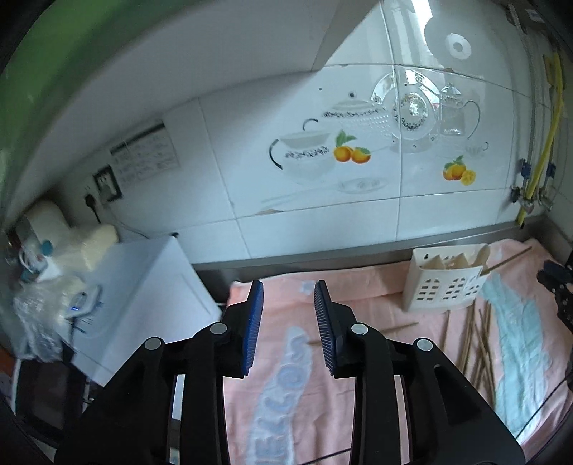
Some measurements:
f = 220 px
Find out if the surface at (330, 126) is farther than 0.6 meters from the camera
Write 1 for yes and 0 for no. 0
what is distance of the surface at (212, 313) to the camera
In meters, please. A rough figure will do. Somewhere near 0.46 meters.
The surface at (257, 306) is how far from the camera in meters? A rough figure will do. Roughly 0.10 meters.
